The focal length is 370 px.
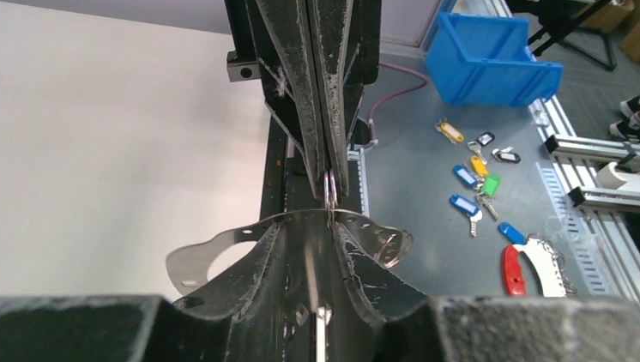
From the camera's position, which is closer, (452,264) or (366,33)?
(366,33)

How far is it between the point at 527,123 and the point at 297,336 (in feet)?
2.066

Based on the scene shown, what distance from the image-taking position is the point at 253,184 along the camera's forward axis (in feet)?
1.855

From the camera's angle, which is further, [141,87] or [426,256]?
[141,87]

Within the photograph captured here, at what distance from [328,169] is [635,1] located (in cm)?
390.9

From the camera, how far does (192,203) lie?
0.526 metres

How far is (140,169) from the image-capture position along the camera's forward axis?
54.2 centimetres

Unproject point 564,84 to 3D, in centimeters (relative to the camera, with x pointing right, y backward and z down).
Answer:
(160.1, -243.8, -63.2)

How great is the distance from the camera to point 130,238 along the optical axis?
18.90 inches

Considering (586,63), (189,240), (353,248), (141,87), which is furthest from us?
(586,63)

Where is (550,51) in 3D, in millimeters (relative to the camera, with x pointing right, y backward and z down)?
(1645, -2665, -930)

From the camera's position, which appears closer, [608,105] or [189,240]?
[189,240]

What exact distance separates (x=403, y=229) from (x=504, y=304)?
540 millimetres

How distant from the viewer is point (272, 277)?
0.092 metres

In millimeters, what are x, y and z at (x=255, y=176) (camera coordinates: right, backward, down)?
(-102, -575, -7)

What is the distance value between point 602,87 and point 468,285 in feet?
8.897

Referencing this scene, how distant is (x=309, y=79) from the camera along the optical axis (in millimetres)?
134

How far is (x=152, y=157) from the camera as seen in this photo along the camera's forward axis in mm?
558

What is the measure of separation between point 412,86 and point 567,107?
2.052m

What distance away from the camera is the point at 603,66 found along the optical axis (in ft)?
8.747

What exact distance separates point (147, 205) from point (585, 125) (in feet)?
8.289

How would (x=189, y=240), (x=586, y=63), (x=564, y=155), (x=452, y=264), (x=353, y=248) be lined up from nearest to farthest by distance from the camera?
(x=353, y=248)
(x=189, y=240)
(x=452, y=264)
(x=564, y=155)
(x=586, y=63)

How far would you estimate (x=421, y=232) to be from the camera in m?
0.561
